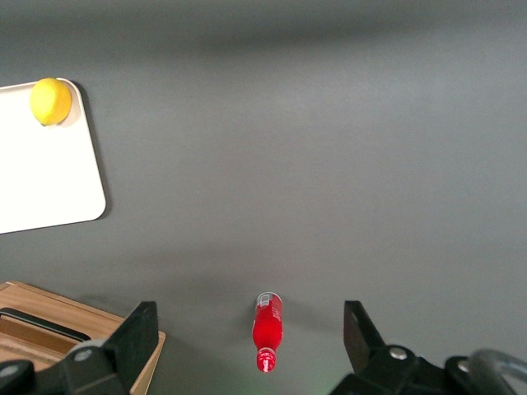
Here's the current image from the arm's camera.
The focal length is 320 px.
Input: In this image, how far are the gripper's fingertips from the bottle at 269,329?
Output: About 39.7 centimetres.
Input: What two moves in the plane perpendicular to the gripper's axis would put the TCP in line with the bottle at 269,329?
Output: Right by 1.2 centimetres, down by 20.7 centimetres.
